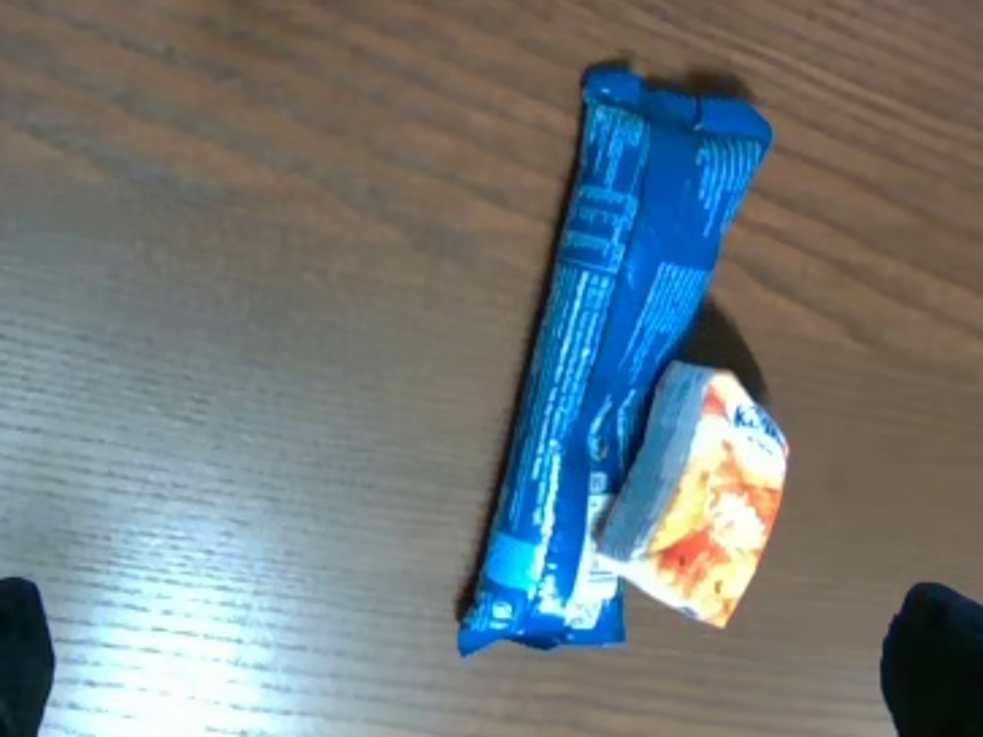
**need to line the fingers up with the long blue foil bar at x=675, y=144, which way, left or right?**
right

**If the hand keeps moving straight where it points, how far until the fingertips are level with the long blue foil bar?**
197 mm

